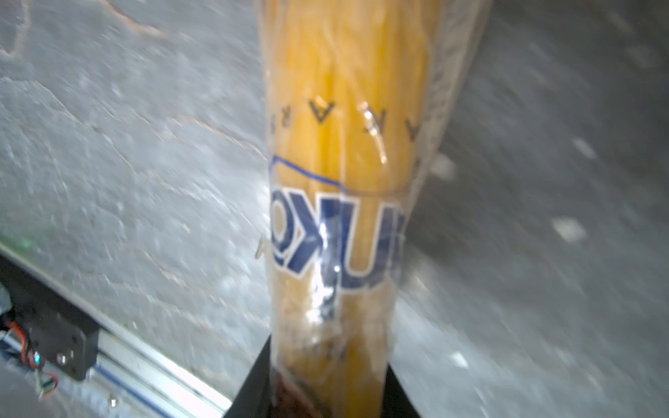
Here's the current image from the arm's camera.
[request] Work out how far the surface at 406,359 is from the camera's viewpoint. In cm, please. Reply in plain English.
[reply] From where the picture was taken, the surface at 406,359 is about 12.2 centimeters away.
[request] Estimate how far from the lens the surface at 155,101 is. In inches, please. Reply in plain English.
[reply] The surface at 155,101 sits 4.5 inches from the camera.
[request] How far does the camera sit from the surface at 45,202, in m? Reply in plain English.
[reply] The surface at 45,202 is at a depth of 0.158 meters.
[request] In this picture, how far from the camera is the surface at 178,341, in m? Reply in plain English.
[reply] The surface at 178,341 appears at a camera distance of 0.166 meters.
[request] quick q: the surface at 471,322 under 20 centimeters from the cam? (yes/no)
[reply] yes
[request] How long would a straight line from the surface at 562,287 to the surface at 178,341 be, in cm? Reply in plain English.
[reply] The surface at 562,287 and the surface at 178,341 are 21.8 centimeters apart.
